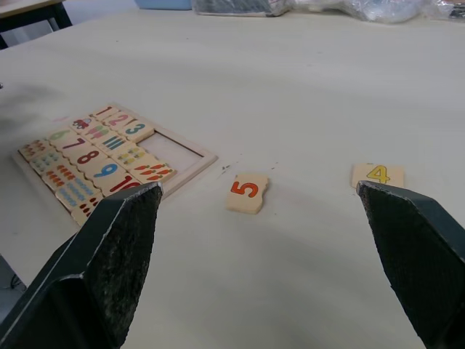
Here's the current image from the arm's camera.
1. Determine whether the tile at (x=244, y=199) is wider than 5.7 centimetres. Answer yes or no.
No.
